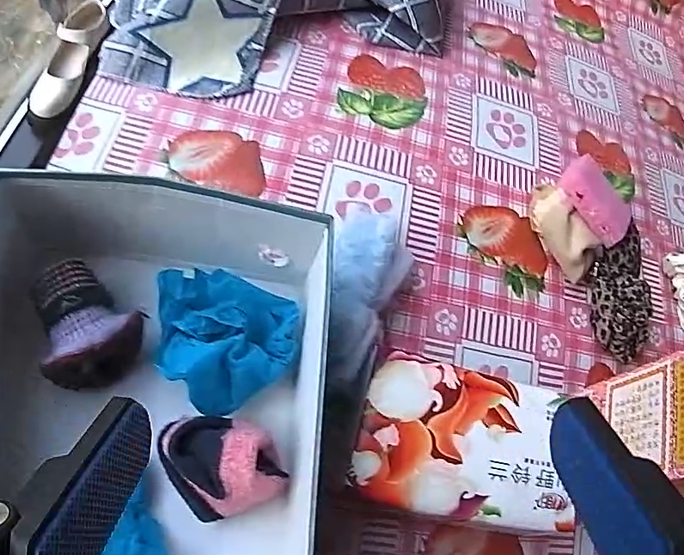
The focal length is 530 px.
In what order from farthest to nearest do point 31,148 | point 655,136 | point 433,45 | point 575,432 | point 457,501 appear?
point 31,148
point 655,136
point 433,45
point 457,501
point 575,432

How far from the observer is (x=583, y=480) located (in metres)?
0.095

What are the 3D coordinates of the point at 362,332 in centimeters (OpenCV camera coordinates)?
(1.2, 3.4, 32.4)

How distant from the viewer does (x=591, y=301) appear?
427 millimetres

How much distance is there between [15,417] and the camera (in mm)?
291

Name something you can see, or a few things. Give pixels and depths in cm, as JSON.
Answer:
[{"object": "grey box", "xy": [1, 274], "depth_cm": 28.0}, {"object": "pink-and-black slipper", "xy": [224, 466], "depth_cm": 26.5}, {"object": "purple knit bootie", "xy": [77, 325], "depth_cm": 28.2}, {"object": "star", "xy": [207, 42], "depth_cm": 42.4}, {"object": "strawberry-print tablecloth", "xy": [498, 120], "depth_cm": 48.1}, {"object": "tissue pack", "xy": [466, 446], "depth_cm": 29.0}]

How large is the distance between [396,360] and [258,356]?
0.266 ft

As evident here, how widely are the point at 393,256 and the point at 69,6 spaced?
0.922 meters

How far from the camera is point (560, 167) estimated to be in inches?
18.82

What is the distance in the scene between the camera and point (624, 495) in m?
0.079

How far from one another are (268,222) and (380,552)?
0.226m

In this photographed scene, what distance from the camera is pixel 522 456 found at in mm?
294

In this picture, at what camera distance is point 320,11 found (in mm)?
473

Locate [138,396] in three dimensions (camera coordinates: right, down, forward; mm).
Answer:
(-131, 77, 317)

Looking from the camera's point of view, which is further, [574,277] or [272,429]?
[574,277]

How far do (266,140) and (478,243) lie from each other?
19.2cm

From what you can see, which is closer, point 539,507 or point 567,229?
point 539,507

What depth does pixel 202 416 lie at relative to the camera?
0.976 ft
